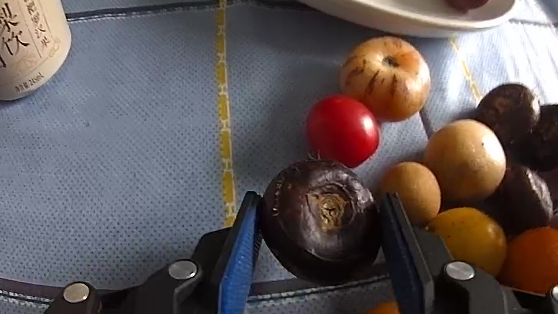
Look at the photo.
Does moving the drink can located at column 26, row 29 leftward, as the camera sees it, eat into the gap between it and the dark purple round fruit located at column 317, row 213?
no
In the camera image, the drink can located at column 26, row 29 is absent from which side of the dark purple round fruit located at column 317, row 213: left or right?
right
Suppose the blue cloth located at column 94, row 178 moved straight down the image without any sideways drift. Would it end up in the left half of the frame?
yes
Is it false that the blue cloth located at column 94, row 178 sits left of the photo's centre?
no
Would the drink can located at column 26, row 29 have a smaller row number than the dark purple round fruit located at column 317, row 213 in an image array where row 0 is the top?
yes
